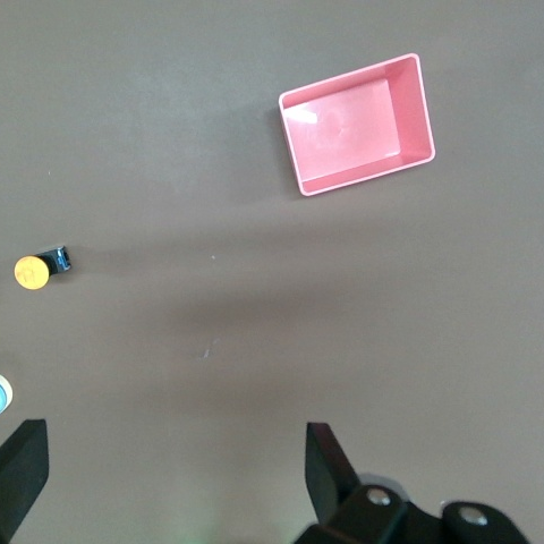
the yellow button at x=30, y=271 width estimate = 3.8 cm
